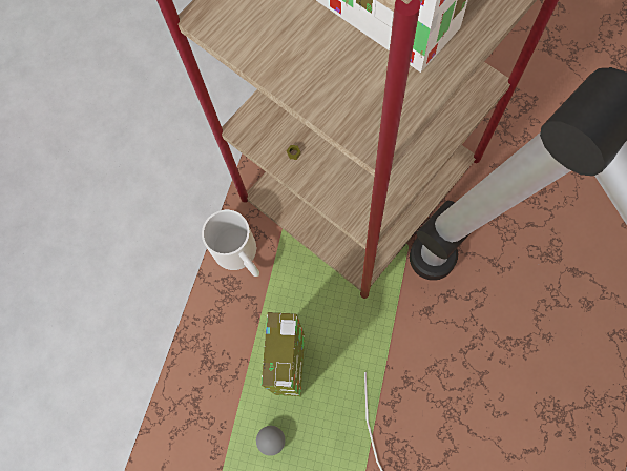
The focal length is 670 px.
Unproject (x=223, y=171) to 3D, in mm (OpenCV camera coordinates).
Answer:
(-250, -176, 1850)

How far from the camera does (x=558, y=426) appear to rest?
3.258 ft

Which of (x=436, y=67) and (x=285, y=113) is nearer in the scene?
(x=436, y=67)

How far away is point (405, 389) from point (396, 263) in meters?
0.20

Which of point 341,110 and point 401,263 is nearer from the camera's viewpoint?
point 341,110

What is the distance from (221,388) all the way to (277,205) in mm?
304

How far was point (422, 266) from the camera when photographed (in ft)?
3.40

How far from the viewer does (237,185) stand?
104.1cm

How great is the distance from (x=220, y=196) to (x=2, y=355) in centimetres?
69.8

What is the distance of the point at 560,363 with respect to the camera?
1.02m

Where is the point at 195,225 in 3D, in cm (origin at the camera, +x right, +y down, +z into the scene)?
(-31.8, -2.7, 180.8)

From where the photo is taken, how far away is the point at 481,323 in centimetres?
104.2

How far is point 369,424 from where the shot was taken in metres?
1.00

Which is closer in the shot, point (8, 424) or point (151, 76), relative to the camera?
point (8, 424)

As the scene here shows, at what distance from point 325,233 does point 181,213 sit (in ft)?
2.73

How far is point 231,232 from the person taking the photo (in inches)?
43.23

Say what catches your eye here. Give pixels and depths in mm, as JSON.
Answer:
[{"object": "mug", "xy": [228, 239], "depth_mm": 1095}, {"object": "box", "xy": [283, 354], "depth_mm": 850}, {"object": "ball", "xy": [270, 441], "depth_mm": 961}]

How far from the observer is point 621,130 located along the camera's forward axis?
48.7 centimetres
